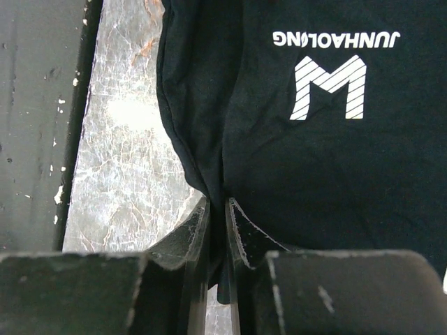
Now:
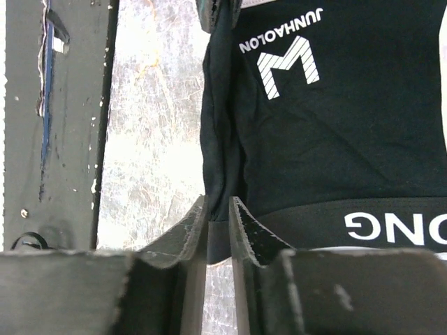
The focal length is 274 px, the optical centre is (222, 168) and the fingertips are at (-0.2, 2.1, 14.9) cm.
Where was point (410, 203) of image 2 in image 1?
out of view
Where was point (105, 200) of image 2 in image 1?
[75, 215]
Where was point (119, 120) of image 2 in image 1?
[105, 111]
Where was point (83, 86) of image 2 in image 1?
[47, 50]
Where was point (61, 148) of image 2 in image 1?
[5, 135]
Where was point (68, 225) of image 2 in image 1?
[15, 241]
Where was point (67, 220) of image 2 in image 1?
[14, 233]
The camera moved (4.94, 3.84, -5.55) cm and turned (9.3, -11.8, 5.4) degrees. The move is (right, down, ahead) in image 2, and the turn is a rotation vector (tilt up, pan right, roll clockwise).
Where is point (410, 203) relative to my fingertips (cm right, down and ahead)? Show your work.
In image 1: out of view, so can't triangulate
Depth by eye: about 15.4 cm
Right of the camera = (x - centre x) * depth / focal length = (410 - 222) * 15.4 / 274 = 10.6 cm
Down from the camera = (y - centre y) * depth / focal length = (203 - 168) * 15.4 / 274 = 2.0 cm
Offset = (right, down, depth) - fingertips = (10.6, 2.0, 15.4) - (-0.2, 2.1, 14.9) = (10.8, -0.1, 0.5) cm
If I closed now, would that point be between the fingertips? no
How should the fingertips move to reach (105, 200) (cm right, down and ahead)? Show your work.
In image 1: (75, 215)
Lens distortion: small
With the camera's turn undone = (75, 215) rotated by (-9.3, 11.8, -5.4) degrees = (143, 267)
Shift in y = 267 - 200 = 67 px
Pixels from centre = 267 - 168 = 99 px
Depth = (focal length * move down - pixels from centre * move ahead) / shift = (274 * 3.84 - 99 * (-5.55)) / 67 = (1052.16 - (-549.45)) / 67 = 1601.61 / 67 = 23.9 cm
Right of the camera = (x - centre x) * depth / focal length = (105 - 222) * 23.9 / 274 = -10.2 cm
Down from the camera = (y - centre y) * depth / focal length = (200 - 168) * 23.9 / 274 = 2.8 cm
Offset = (right, down, depth) - fingertips = (-10.2, 2.8, 23.9) - (-0.2, 2.1, 14.9) = (-10.0, 0.7, 9.0) cm
If I closed now, would that point be between the fingertips? no
